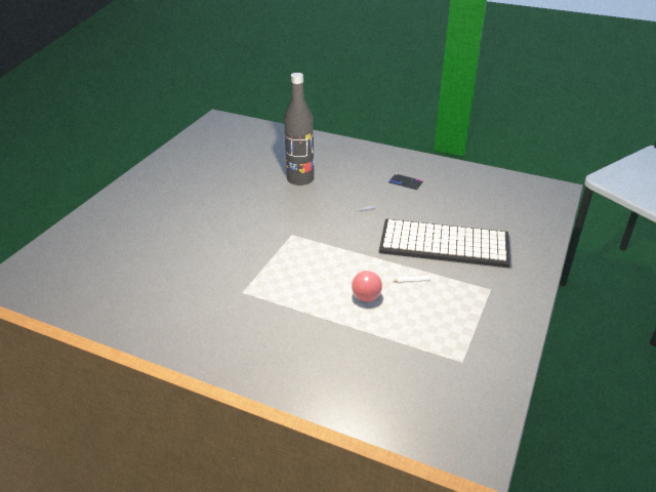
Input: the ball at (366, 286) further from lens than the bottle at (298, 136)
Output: no
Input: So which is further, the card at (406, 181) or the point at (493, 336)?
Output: card at (406, 181)
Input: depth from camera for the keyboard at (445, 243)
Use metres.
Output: 1.51
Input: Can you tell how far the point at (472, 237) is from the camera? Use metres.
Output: 1.53
